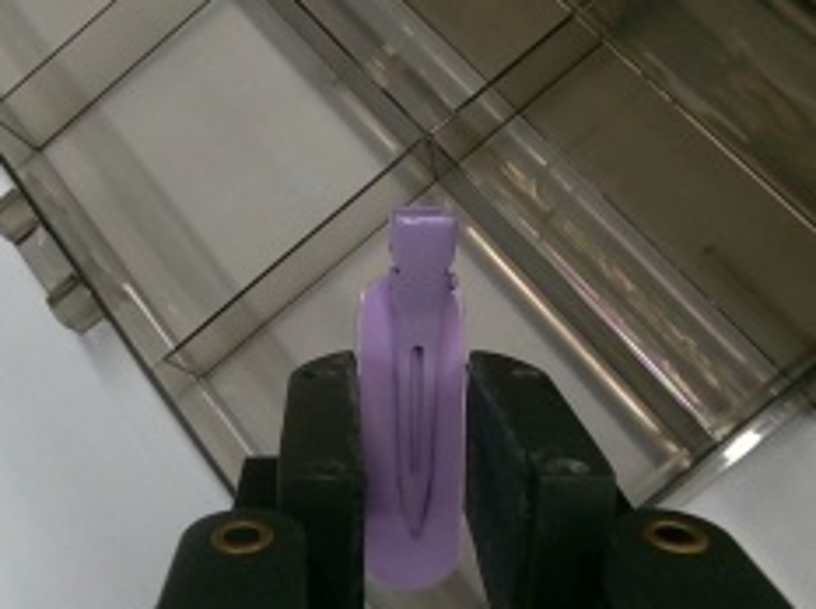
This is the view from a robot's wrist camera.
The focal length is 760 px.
<question>Give your best guess for how wide the small purple clip at (411, 341) is. [m] Answer in JSON.</question>
<answer>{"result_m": 0.012}</answer>
<question>Work out how long the small purple clip at (411, 341) is. [m] Answer in JSON.</question>
<answer>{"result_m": 0.046}</answer>
<question>Can you tell how far the small purple clip at (411, 341) is from the camera (m)? Answer in JSON.</question>
<answer>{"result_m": 0.089}</answer>
